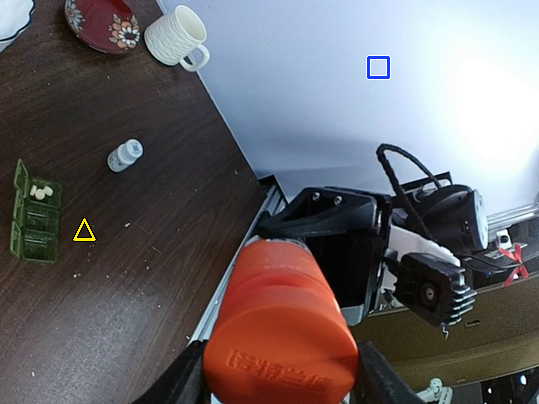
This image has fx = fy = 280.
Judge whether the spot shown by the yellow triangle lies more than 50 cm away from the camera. No.
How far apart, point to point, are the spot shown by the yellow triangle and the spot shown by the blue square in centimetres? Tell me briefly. Roughly 60.8 cm in a straight line.
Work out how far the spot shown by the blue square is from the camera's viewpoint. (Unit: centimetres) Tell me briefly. The depth is 53.1 cm.
